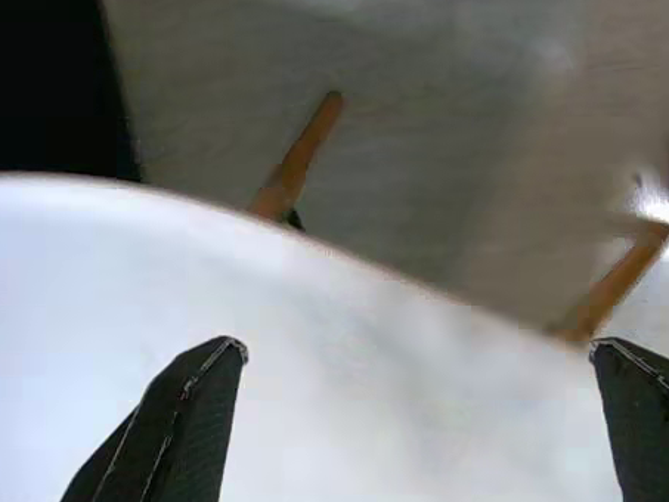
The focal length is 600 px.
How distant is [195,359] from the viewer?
0.096 m

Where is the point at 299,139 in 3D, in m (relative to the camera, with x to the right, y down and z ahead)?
(-0.040, -0.129, 0.715)

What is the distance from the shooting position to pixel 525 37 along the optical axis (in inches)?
22.58

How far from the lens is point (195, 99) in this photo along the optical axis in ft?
2.586

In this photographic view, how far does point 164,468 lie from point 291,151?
0.660 metres

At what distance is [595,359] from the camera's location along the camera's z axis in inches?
4.23

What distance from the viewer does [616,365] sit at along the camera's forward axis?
98mm

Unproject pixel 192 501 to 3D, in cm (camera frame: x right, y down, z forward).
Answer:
(-2.0, 3.5, 8.4)

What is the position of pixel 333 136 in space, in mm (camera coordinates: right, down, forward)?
(-1, -129, 693)

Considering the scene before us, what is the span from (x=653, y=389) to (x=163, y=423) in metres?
0.070

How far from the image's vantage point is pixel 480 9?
22.86 inches

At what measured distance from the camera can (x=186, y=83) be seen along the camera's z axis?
78.9 centimetres

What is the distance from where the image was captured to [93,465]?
7.6 cm

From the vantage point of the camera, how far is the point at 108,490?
72mm
